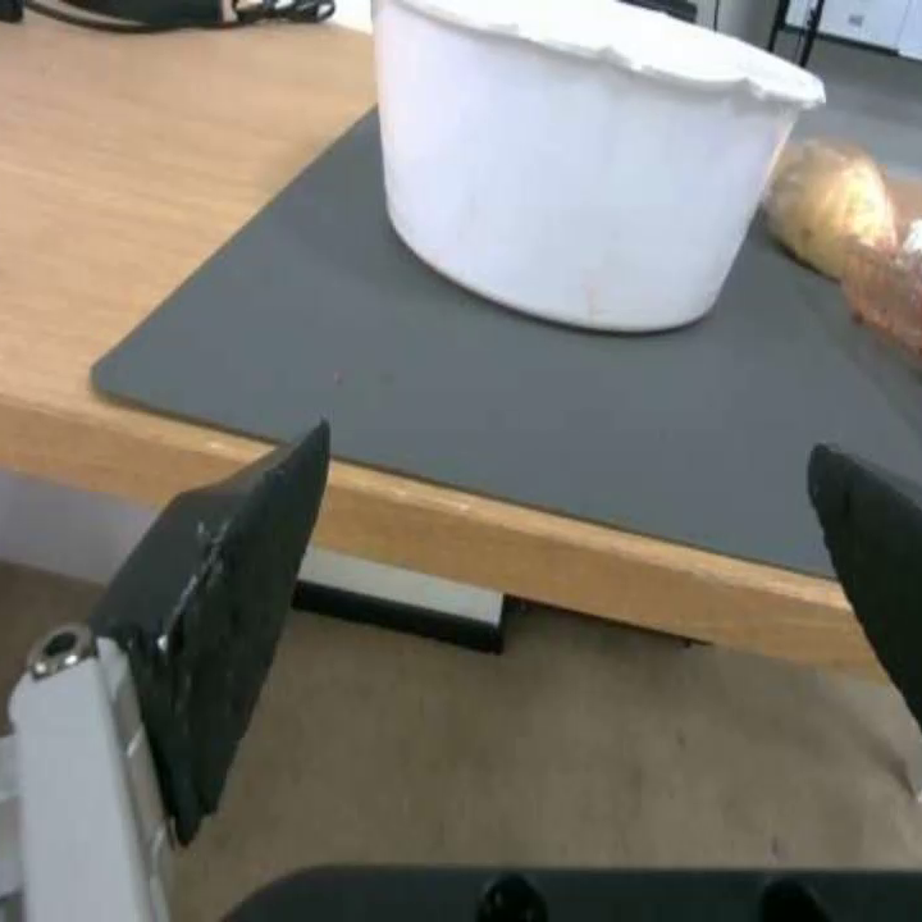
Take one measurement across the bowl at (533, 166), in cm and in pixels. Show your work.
True size: about 18.5 cm
Edge pixels: (383, 166), (772, 166)
Apparent size = 772 - 383 = 389 px
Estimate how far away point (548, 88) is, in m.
0.238
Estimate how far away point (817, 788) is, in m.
1.143
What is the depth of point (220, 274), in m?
0.272
